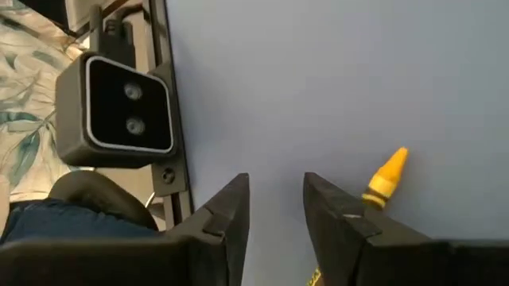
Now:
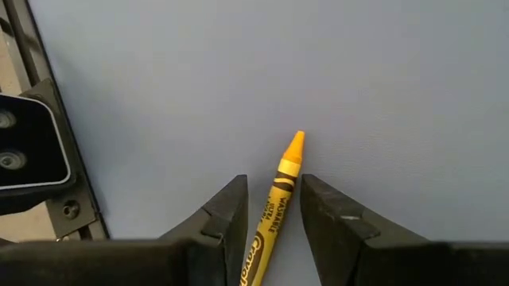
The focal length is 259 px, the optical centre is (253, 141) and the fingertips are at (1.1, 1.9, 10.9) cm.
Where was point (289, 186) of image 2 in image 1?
[378, 204]
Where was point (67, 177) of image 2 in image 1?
[170, 148]
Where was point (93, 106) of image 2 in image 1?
[198, 89]
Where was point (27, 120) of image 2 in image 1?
[149, 94]
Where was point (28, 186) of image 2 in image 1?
[142, 150]
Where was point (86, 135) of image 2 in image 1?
[188, 114]
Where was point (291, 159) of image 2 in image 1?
[386, 176]
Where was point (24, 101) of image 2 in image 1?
[151, 78]
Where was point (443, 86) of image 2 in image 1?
out of view
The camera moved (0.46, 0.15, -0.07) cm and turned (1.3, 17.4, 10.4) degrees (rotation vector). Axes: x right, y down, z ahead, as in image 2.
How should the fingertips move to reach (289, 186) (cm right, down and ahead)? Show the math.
In image 1: (378, 204)
Lens distortion: small
With the camera's turn undone = (378, 204) rotated by (-1.3, -17.4, -10.4) degrees = (300, 189)
Parallax in x = 300 - 289 = 11 px
Pixels from centre = 300 - 253 = 47 px
Depth = (focal length * move right - pixels from centre * move ahead) / parallax = (259 * 0.46 - 47 * (-0.07)) / 11 = (119.14 - (-3.29)) / 11 = 122.43 / 11 = 11.1 cm
Right of the camera = (x - centre x) * depth / focal length = (289 - 253) * 11.1 / 259 = 1.5 cm
Down from the camera = (y - centre y) * depth / focal length = (186 - 141) * 11.1 / 259 = 1.9 cm
Offset = (right, down, depth) - fingertips = (1.5, 1.9, 11.1) - (1.1, 1.9, 10.9) = (0.4, 0.0, 0.2) cm
Would closing now pinch that exact spot? yes
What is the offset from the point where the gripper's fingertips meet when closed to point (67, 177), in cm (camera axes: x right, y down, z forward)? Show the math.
In image 1: (170, 148)
Lens distortion: small
With the camera's turn undone = (170, 148) rotated by (-1.3, -17.4, -10.4) degrees = (75, 181)
Parallax in x = 75 - 67 = 8 px, too small to triangulate
Estimated depth ~ 11.6 cm
Right of the camera = (x - centre x) * depth / focal length = (67 - 253) * 11.6 / 259 = -8.3 cm
Down from the camera = (y - centre y) * depth / focal length = (177 - 141) * 11.6 / 259 = 1.6 cm
Offset = (right, down, depth) - fingertips = (-8.3, 1.6, 11.6) - (1.1, 1.9, 10.9) = (-9.4, -0.3, 0.7) cm
Would closing now pinch that exact spot? no
